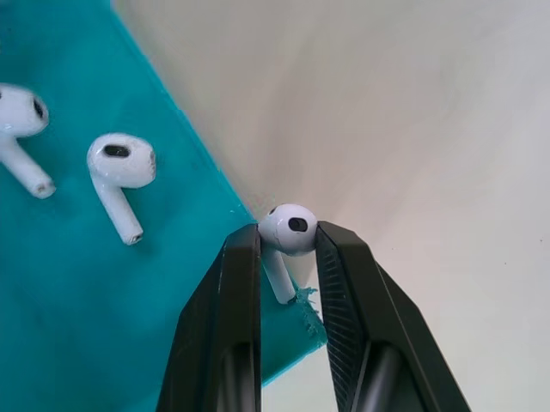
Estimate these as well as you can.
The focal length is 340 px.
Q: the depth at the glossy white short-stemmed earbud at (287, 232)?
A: around 9.6 cm
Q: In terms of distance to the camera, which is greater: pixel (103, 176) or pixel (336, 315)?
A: pixel (103, 176)
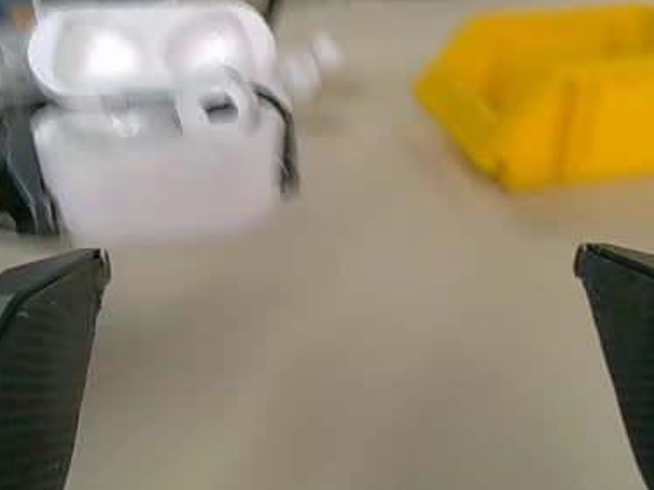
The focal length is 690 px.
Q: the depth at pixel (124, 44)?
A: around 18.7 cm
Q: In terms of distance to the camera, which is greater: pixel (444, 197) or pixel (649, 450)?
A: pixel (444, 197)
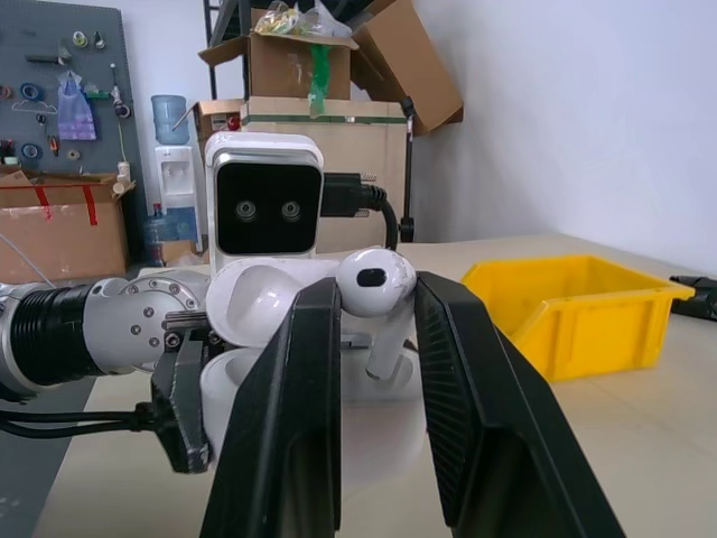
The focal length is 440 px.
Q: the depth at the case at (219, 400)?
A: around 11.1 cm
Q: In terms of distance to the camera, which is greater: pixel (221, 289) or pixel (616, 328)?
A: pixel (616, 328)
